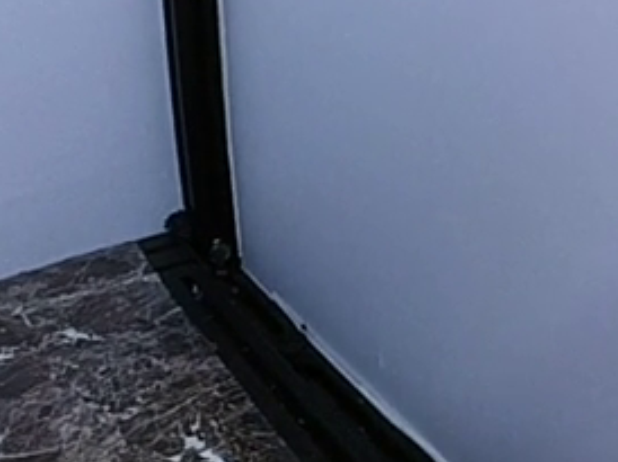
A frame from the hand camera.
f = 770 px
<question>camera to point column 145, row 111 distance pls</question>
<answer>I'd say 52.6 cm.</answer>
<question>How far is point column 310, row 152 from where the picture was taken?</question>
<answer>Roughly 41.3 cm.</answer>
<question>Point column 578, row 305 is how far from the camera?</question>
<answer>25.0 cm or so.</answer>
